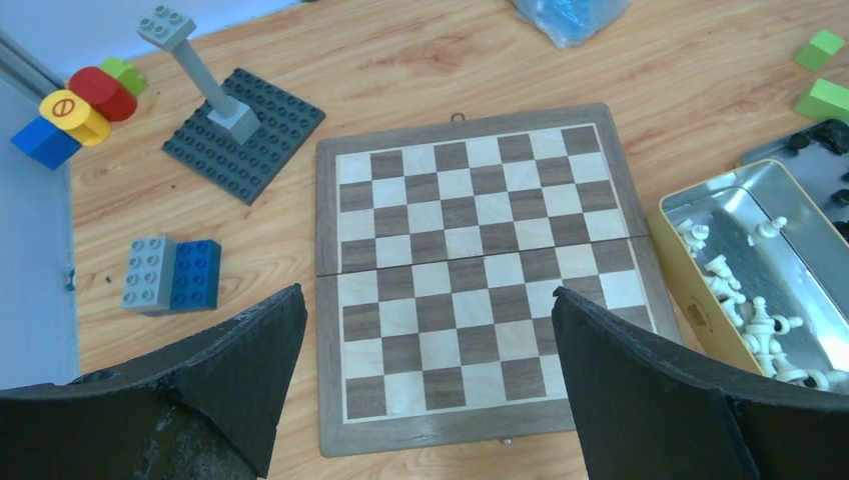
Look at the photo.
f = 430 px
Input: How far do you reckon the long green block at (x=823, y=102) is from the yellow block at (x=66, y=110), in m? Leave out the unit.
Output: 0.761
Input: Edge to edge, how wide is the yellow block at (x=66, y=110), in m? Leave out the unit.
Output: 0.036
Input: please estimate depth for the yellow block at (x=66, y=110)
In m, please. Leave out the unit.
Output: 0.453
